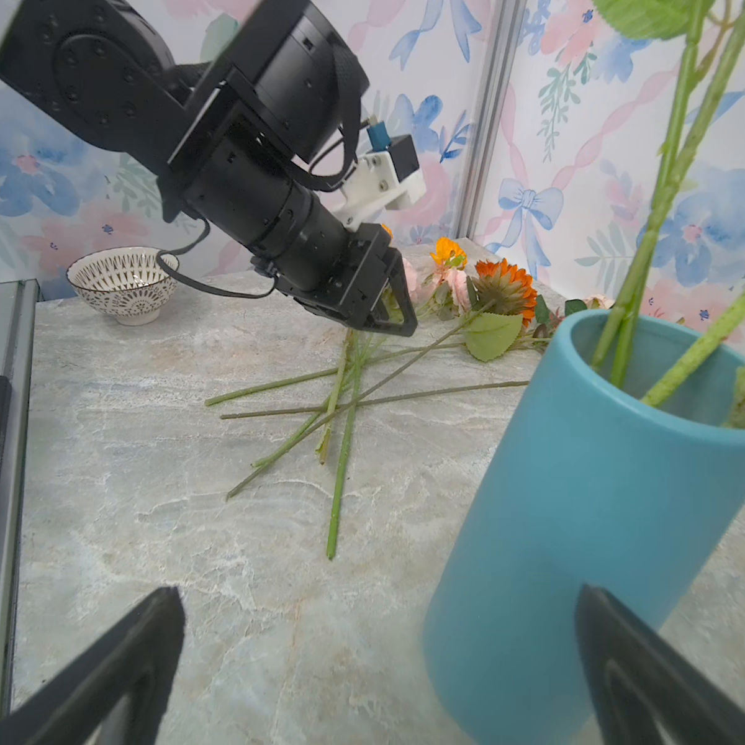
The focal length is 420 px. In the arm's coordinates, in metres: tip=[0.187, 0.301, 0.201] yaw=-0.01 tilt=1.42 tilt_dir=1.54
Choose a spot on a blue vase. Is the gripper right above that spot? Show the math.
Blue vase: pixel (616, 487)
Going straight down, the gripper lands: below the image
Error right in the image ≈ 0.076 m
Error up in the image ≈ 0.037 m
Image right, in the arm's axes = (cos(yaw), sin(yaw)) = (cos(-0.01), sin(-0.01)) = (1.000, -0.010)
Image up, in the arm's axes = (-sin(yaw), cos(yaw)) = (0.010, 1.000)
Move = error right × image right + error up × image up = 0.076 × (1.000, -0.010) + 0.037 × (0.010, 1.000) = (0.076, 0.036) m
Goal = tip + move = (0.187, 0.301) + (0.076, 0.036) = (0.263, 0.337) m
Length of the move = √(0.076² + 0.036²) = 0.084 m
Lined up (within 0.02 m)? 0.084 ≥ 0.02, so no
